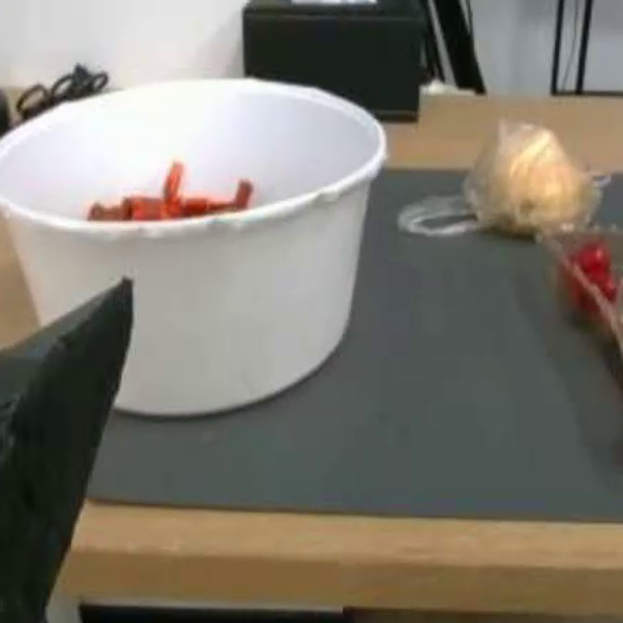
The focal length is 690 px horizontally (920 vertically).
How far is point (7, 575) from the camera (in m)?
0.086
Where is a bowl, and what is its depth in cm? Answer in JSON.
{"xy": [189, 237], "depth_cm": 31.6}
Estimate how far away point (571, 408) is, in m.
0.379
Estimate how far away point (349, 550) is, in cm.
31.1
